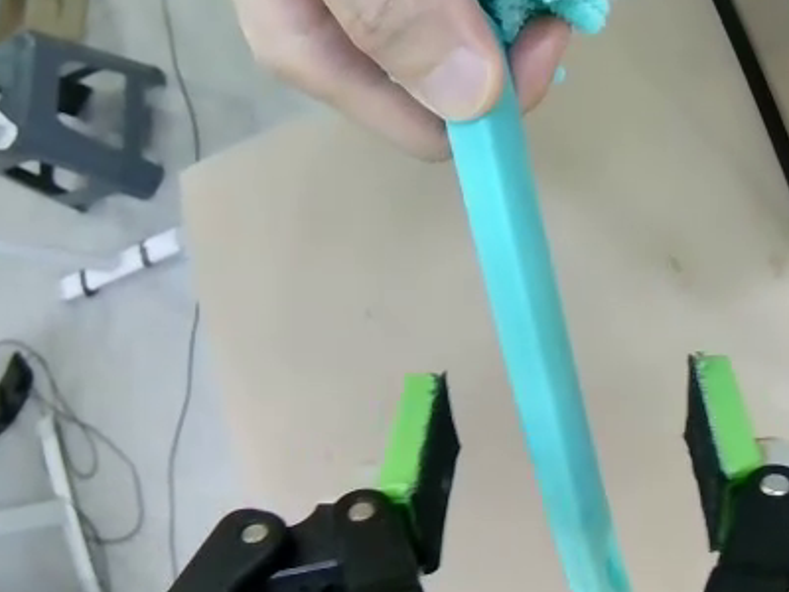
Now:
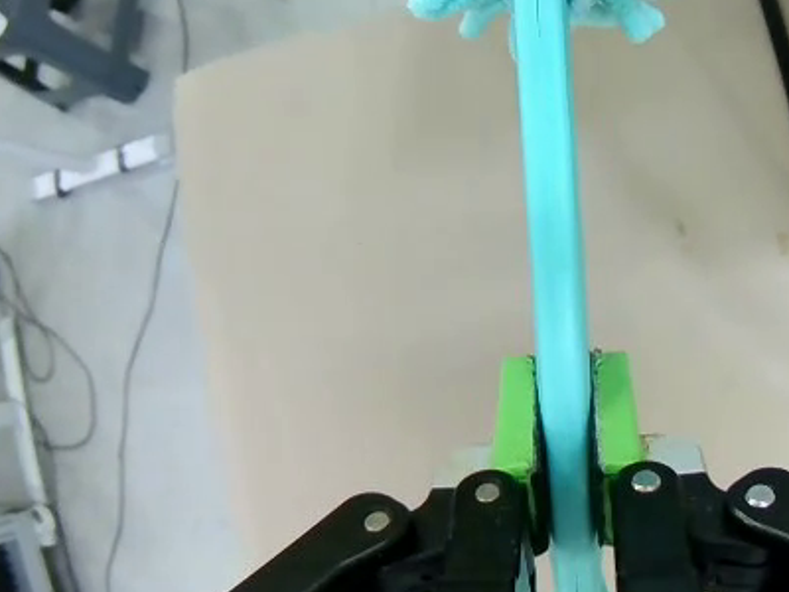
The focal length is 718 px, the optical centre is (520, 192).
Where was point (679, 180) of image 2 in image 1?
[669, 218]
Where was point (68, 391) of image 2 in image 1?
[113, 485]
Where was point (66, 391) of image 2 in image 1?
[111, 485]
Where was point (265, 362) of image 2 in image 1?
[291, 436]
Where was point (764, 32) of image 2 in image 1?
[735, 63]
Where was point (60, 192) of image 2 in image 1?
[87, 291]
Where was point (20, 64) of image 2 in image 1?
[35, 169]
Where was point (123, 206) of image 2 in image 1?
[151, 299]
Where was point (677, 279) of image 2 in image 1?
[678, 315]
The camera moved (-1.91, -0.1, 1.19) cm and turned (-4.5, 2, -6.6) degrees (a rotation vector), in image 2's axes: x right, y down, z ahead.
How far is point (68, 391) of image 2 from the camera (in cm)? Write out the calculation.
Match in image 1: (113, 485)
Lens distortion: too large to triangulate
Depth ≈ 144.6 cm
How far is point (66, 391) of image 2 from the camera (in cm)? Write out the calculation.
Match in image 1: (111, 485)
Lens distortion: too large to triangulate
Depth ≈ 144.6 cm
